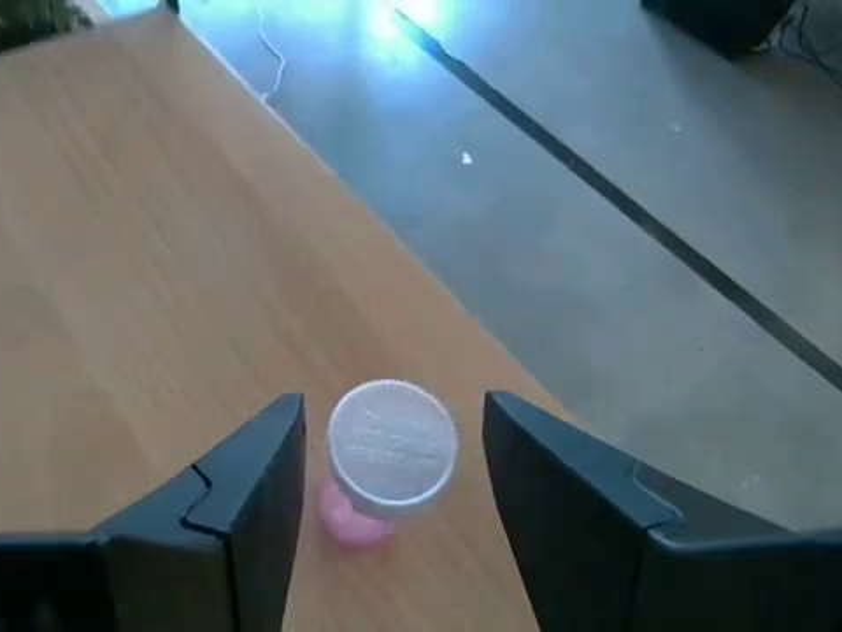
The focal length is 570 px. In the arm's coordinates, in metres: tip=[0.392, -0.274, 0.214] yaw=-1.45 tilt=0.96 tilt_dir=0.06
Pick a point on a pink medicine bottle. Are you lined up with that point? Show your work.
Pink medicine bottle: at (390, 446)
Spot straight below the gripper: (399, 427)
Offset right in the picture ≈ -0.001 m
Offset up in the picture ≈ -0.004 m
Picture right, in the arm's axes = (cos(yaw), sin(yaw)) = (cos(-1.45), sin(-1.45)) = (0.121, -0.993)
Picture up, in the arm's axes = (-sin(yaw), cos(yaw)) = (0.993, 0.121)
Move = offset right * picture right + offset up * picture up = -0.001 * (0.121, -0.993) + (-0.004) * (0.993, 0.121) = (-0.004, 0.001) m
Target = tip + move = (0.392, -0.274) + (-0.004, 0.001) = (0.388, -0.273) m
Distance to move = sqrt((-0.004)^2 + 0.001^2) = 0.004 m
Lined up (within 0.02 m)? 0.004 < 0.02, so yes
